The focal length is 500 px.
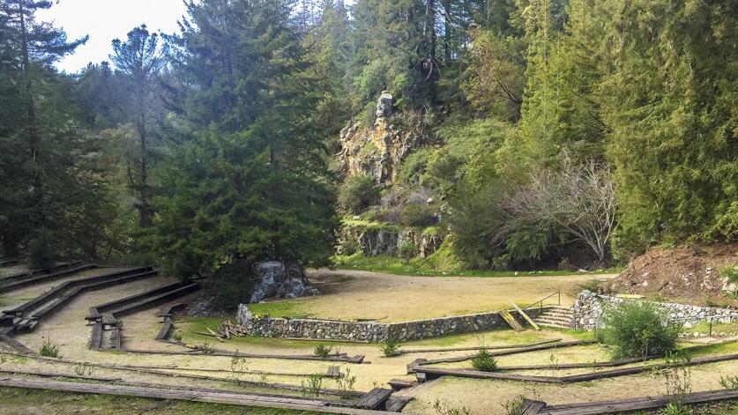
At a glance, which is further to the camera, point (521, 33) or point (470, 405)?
point (521, 33)

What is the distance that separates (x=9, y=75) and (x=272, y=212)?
18.6m

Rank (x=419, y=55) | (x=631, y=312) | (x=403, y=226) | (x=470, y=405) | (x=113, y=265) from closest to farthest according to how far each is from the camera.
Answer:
1. (x=470, y=405)
2. (x=631, y=312)
3. (x=113, y=265)
4. (x=403, y=226)
5. (x=419, y=55)

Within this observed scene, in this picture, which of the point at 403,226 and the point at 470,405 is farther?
the point at 403,226

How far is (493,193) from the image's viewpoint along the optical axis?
27094mm

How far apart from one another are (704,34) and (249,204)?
17.2m

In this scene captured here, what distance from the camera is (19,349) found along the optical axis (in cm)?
1117

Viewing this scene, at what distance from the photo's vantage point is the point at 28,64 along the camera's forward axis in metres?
28.1

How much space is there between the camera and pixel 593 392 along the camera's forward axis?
662cm

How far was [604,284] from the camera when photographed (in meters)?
17.5

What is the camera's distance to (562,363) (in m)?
9.68

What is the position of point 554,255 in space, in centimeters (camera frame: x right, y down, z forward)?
(984, 258, 2634)

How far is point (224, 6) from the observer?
80.5 ft

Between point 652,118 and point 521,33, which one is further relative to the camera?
point 521,33

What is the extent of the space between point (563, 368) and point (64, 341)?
1256 centimetres

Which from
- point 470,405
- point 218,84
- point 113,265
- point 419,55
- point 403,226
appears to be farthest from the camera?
point 419,55

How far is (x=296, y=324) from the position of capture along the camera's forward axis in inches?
627

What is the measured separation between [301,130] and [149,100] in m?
10.9

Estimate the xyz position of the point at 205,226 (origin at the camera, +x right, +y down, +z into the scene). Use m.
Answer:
(-6.83, 0.78, 20.77)

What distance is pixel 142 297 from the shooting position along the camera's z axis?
21609 mm

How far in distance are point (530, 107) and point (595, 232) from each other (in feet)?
31.9

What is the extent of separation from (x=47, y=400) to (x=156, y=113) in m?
27.9

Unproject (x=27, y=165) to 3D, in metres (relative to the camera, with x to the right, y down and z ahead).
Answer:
(-18.61, -2.31, 27.03)
